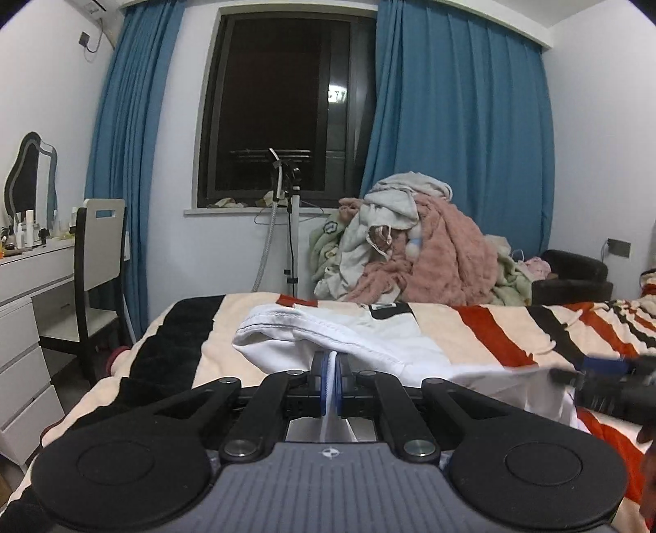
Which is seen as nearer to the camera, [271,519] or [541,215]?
[271,519]

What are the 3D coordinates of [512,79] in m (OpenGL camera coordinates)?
(1.277, 1.468, -1.495)

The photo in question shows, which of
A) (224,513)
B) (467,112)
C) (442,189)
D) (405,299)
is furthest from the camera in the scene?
(467,112)

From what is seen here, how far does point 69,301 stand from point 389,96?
6.781 ft

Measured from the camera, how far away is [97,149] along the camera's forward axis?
1.318 meters

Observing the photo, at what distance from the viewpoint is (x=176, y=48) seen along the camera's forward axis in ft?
4.352

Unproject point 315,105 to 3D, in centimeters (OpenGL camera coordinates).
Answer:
(-9.2, 112.3, -165.2)

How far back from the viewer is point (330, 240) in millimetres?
1456

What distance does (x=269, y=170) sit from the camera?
1.729 metres

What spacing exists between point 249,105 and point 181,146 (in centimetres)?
47.7

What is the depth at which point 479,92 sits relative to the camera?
150.1 cm

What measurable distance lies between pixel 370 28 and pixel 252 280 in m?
1.849

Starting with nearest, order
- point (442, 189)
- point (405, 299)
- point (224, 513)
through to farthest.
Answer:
point (224, 513) < point (405, 299) < point (442, 189)

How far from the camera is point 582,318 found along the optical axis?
24.30 inches

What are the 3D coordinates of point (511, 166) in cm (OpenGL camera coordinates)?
(119.8, 81.0, -166.8)

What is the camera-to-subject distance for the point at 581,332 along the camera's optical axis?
1.823ft

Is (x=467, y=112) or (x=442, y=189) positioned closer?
(x=442, y=189)

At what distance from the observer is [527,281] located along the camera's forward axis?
1243mm

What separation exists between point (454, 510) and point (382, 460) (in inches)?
0.78

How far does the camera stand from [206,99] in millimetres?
1526

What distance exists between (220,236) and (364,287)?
2.992 ft

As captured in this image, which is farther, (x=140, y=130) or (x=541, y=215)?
(x=541, y=215)

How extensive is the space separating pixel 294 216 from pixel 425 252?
1.979ft
